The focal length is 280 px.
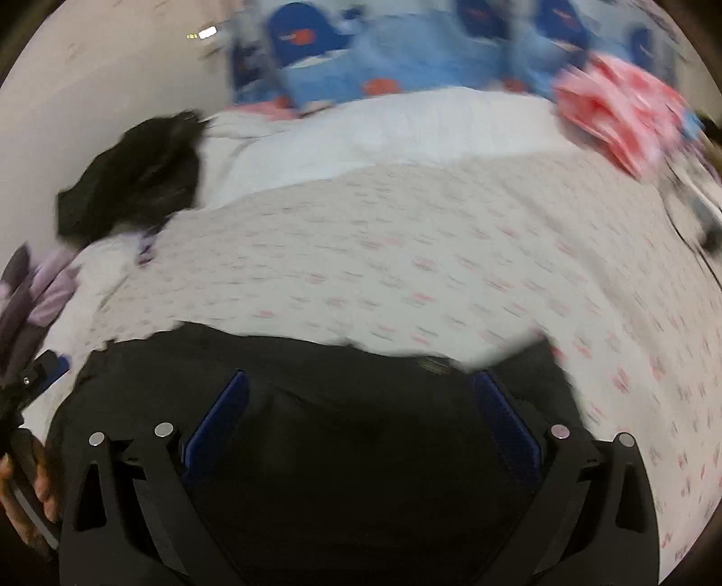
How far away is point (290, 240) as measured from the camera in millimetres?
399

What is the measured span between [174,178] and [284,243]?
42.8 cm

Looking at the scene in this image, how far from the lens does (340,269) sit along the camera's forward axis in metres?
0.326

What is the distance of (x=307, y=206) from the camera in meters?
0.449

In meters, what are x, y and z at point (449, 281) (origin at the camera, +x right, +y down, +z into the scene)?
(0.097, -0.008, 0.267)

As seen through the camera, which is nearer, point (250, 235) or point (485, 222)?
point (485, 222)

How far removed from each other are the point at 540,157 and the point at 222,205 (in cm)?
68.5

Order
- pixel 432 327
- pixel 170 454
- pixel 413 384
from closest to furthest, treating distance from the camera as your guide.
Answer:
pixel 170 454 → pixel 413 384 → pixel 432 327

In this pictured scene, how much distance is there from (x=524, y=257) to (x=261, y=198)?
494 millimetres

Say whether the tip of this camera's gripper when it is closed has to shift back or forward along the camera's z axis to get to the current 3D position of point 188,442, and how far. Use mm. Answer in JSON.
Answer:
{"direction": "back", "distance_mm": 67}

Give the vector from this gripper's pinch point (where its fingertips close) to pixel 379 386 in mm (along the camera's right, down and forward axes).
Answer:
(17, 30, 53)

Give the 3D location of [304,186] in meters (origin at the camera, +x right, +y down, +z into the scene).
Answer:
(-0.095, -0.202, 0.503)

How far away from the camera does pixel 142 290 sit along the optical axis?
44.9 centimetres

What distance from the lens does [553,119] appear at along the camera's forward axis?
39.8cm

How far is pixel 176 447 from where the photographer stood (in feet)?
0.200

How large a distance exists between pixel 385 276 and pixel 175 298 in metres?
0.358

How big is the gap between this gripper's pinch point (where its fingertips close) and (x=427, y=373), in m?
0.082

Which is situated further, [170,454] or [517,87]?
[517,87]

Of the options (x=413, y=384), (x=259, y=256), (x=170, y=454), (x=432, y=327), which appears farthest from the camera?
(x=259, y=256)

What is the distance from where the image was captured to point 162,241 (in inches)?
21.38

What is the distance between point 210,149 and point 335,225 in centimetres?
49.8

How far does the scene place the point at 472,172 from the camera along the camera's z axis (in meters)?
0.385

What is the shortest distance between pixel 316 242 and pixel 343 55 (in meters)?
0.648

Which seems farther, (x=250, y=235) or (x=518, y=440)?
(x=250, y=235)

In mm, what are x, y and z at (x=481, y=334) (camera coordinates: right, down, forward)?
(113, 39, 221)

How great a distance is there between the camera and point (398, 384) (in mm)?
182

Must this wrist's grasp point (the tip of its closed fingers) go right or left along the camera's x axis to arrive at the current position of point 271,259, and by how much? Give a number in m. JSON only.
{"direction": "left", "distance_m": 0.119}
